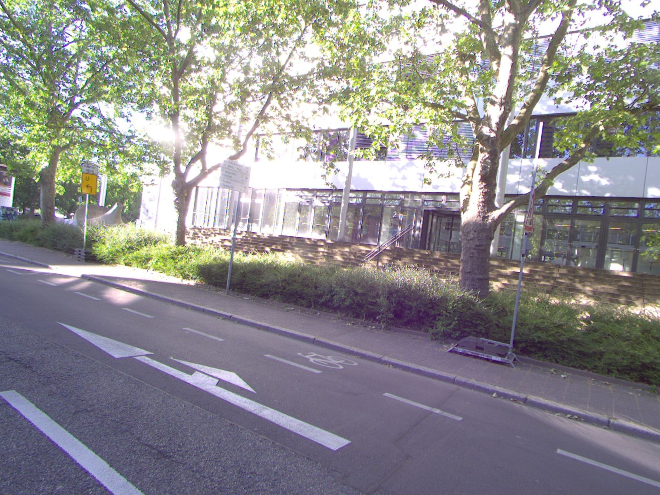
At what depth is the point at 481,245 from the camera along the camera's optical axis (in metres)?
8.40

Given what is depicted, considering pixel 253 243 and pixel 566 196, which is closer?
pixel 566 196

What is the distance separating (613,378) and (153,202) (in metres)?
36.8

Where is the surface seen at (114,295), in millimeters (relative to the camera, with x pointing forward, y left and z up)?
(9761, 5020, -1100)

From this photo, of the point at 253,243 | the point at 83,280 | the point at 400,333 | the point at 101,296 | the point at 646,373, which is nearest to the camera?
the point at 646,373

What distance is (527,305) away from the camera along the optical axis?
846 cm

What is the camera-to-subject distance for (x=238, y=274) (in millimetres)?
11893

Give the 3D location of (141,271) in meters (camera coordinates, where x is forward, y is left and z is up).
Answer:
(14.12, 6.37, -0.79)

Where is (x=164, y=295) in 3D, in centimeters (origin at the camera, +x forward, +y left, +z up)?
(1038, 412, -117)

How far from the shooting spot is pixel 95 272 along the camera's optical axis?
13028 millimetres

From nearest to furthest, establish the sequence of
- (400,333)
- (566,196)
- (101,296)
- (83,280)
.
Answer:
(400,333)
(101,296)
(83,280)
(566,196)

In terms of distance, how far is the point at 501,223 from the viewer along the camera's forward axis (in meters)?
8.54

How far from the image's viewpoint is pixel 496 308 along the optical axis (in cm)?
814

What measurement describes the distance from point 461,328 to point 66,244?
52.7 ft

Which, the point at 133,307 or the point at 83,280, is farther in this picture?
the point at 83,280

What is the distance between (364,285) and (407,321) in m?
1.38

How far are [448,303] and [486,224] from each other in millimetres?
1804

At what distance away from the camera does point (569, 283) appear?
13.3 m

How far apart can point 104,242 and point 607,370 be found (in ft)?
52.8

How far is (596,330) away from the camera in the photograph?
7633 millimetres

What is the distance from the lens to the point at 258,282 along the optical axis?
37.0 ft

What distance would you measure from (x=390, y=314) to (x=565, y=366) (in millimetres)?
3409
